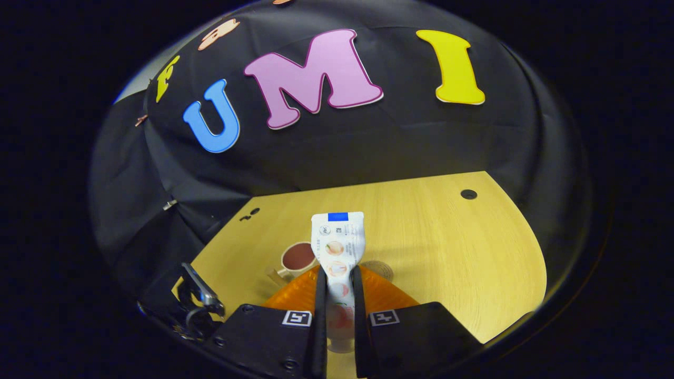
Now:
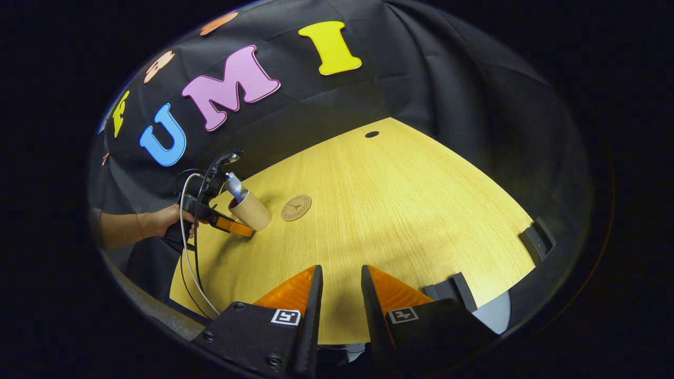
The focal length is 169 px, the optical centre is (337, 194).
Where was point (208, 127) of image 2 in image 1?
[272, 124]
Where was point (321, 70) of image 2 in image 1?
[438, 93]
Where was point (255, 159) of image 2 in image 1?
[322, 176]
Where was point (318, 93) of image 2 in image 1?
[425, 122]
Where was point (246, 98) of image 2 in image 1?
[332, 99]
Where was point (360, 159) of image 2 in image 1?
[461, 233]
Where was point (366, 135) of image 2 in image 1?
[462, 192]
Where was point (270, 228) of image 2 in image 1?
hidden
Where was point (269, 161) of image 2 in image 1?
[337, 184]
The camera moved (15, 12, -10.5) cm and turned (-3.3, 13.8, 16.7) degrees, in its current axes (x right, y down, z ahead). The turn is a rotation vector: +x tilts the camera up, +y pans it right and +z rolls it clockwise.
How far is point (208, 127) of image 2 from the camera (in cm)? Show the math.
Same point in image 1: (272, 124)
Lens distortion: too large to triangulate
Depth by eye ~ 50.8 cm
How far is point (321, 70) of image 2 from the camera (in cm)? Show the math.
Same point in image 1: (438, 93)
Lens distortion: too large to triangulate
Depth by eye ~ 45.7 cm
